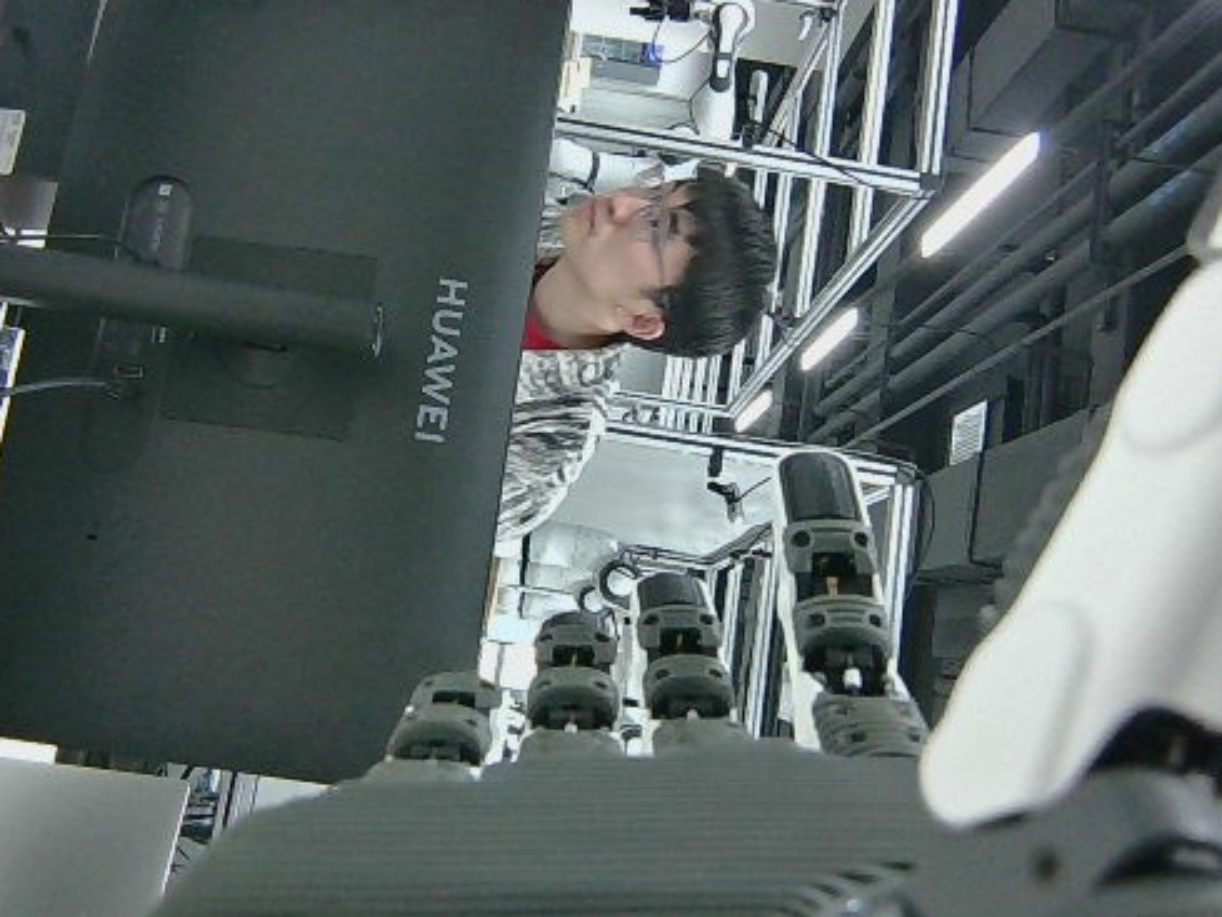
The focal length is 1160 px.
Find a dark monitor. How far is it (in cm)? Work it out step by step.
Position in the image: (236, 553)
Edge pixels: (28, 335), (511, 401)
Apparent size = sqrt((511 - 28)^2 + (401 - 335)^2) = 487 px
Real size: about 31.4 cm
Depth = focal length * real size / apparent size = 1160 * 31.4 / 487 = 74.8 cm
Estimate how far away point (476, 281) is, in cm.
74.3
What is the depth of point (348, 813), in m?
0.098
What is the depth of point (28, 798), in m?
0.844
